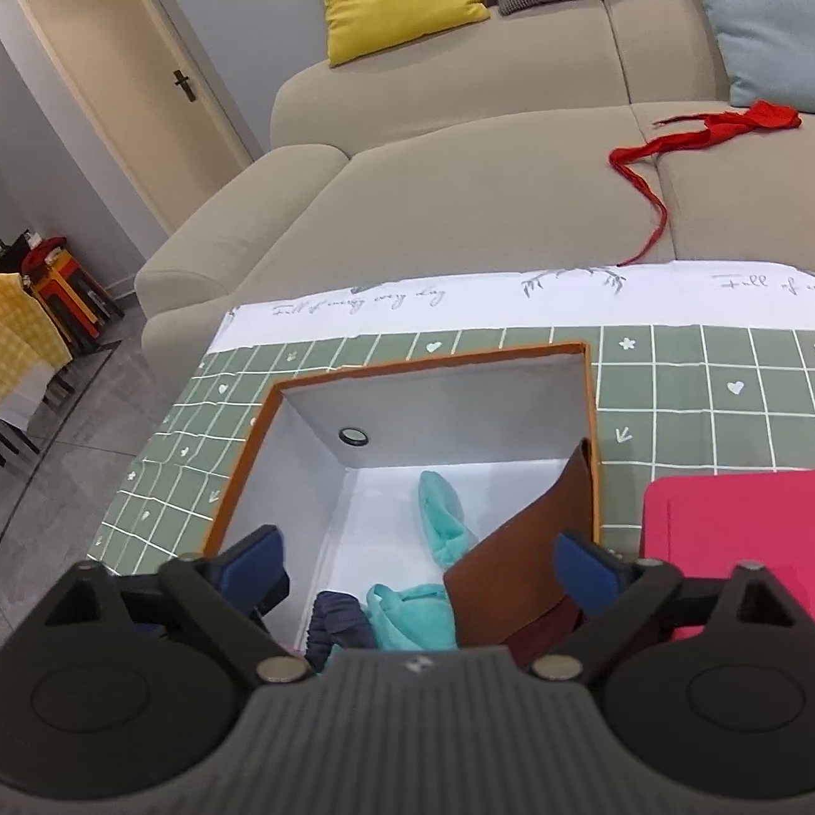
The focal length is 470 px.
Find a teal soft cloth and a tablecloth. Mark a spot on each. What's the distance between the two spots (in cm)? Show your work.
Teal soft cloth: at (444, 521), depth ≈ 30.2 cm
Tablecloth: at (742, 389), depth ≈ 30.2 cm
Gap in the image plane ≈ 25.0 cm
Depth gap = 30.2 - 30.2 = 0.0 cm
Total distance = √(gap in the image plane² + depth gap²) = √(25.0² + 0.0²) = 25.0 cm
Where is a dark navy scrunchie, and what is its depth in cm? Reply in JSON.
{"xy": [338, 621], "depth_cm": 25.9}
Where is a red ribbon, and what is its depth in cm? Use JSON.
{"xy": [679, 145], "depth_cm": 52.0}
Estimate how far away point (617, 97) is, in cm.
76.9
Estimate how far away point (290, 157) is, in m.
1.03
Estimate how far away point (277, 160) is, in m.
1.03
